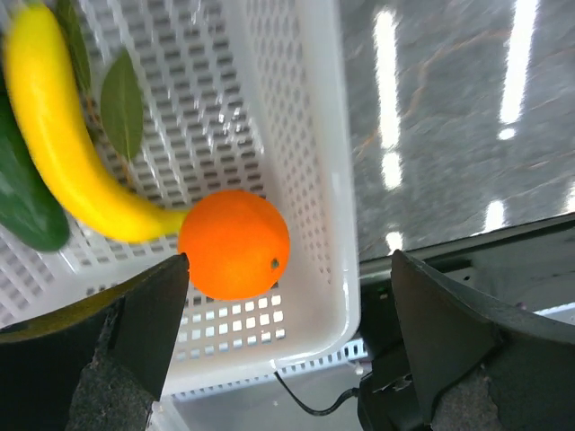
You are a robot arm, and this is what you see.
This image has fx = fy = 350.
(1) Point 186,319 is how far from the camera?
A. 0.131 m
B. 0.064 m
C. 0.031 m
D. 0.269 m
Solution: D
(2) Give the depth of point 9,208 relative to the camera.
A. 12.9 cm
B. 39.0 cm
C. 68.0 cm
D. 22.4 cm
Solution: D
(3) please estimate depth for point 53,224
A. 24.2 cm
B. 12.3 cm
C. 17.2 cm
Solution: A
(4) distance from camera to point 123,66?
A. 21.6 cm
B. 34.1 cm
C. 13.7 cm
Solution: A
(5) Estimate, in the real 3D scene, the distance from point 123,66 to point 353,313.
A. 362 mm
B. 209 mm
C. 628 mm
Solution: B
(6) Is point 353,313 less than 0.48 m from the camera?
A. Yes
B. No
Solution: A
